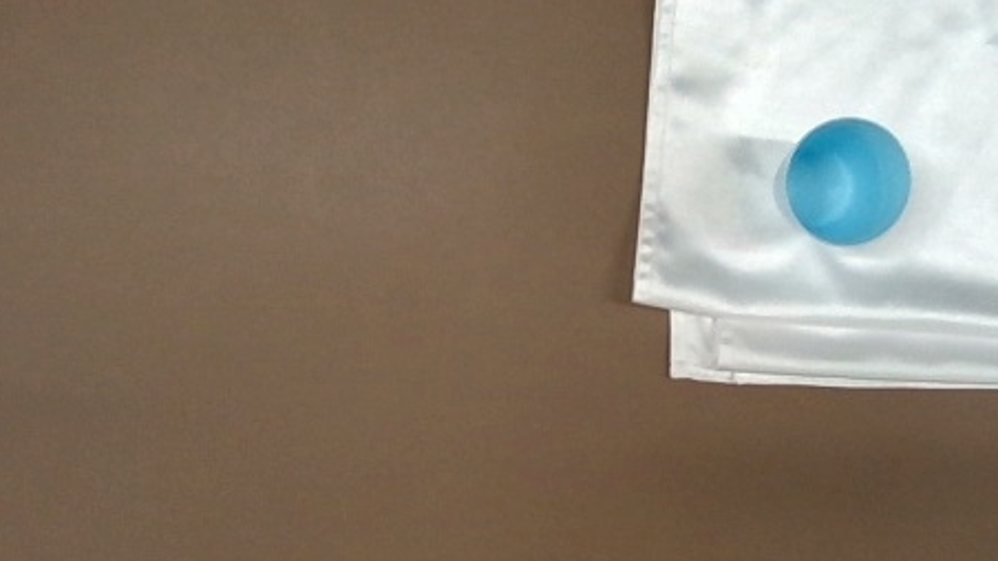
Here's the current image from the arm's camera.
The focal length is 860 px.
The distance from the camera to the blue cup is 51.1 cm.
The blue cup measures 7.3 cm across.
